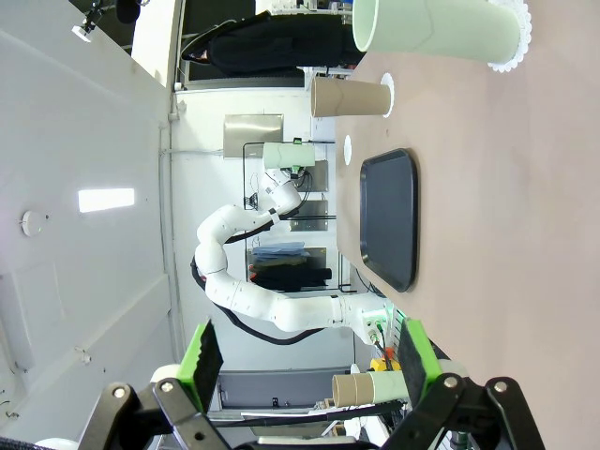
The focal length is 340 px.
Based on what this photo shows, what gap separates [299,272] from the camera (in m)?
4.348

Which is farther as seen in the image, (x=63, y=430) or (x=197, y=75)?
(x=197, y=75)

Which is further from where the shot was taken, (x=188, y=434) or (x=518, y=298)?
(x=518, y=298)

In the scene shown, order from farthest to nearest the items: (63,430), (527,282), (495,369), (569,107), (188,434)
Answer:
(63,430) → (495,369) → (527,282) → (569,107) → (188,434)

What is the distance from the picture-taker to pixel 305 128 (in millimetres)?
4399

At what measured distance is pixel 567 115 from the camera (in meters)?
0.212

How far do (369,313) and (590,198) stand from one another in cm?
93.2

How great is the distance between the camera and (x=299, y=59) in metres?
2.299

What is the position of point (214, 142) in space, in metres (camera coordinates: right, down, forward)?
(-1.202, -1.211, 4.298)

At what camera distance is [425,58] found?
0.473m

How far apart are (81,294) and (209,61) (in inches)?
79.57

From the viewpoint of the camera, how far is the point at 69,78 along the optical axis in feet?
5.879

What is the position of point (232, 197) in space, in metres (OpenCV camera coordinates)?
(-0.940, -0.483, 4.367)

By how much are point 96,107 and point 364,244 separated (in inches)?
99.51

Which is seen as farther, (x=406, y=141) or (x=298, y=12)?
(x=298, y=12)

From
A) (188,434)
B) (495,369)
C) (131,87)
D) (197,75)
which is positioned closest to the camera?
(188,434)

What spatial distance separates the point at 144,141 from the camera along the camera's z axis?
339.0 centimetres

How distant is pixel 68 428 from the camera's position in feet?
5.190

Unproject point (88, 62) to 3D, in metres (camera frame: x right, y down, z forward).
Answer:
(-1.652, -1.314, 1.990)

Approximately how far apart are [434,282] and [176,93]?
4.599 metres

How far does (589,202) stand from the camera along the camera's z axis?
201 millimetres

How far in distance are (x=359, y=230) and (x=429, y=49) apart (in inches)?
24.93

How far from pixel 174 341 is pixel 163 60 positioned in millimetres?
3685
